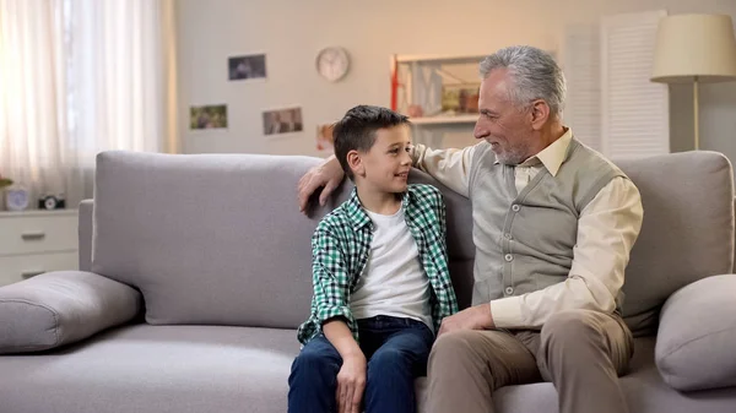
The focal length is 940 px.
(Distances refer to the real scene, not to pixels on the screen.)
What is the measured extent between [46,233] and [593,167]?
130 inches

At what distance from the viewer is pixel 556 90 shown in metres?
2.12

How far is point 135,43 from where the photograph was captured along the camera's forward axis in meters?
5.29

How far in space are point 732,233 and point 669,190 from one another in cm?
18

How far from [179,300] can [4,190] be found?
2581 mm

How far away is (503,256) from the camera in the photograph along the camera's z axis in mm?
2057

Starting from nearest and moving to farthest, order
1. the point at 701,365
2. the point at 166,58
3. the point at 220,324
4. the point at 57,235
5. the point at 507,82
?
the point at 701,365 < the point at 507,82 < the point at 220,324 < the point at 57,235 < the point at 166,58

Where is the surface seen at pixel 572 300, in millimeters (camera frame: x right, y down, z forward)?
(414, 192, 1900)

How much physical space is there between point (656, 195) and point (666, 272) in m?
0.18

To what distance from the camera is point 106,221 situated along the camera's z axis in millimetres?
2559

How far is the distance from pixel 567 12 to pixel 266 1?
175 centimetres

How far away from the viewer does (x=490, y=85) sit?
2129 millimetres

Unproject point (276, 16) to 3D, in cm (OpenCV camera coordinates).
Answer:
(-54, -112, 552)

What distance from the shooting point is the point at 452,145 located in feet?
17.2

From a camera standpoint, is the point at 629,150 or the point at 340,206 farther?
the point at 629,150

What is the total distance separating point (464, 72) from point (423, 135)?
413 mm

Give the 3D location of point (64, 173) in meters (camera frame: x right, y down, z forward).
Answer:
(-1.61, -0.18, 4.96)

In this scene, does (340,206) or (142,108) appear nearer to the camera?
(340,206)

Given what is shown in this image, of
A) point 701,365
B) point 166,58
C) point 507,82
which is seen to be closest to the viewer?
point 701,365

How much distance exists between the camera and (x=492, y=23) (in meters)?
5.19

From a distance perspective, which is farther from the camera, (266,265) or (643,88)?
(643,88)

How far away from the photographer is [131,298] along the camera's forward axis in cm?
251

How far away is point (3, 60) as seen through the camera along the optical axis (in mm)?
4719
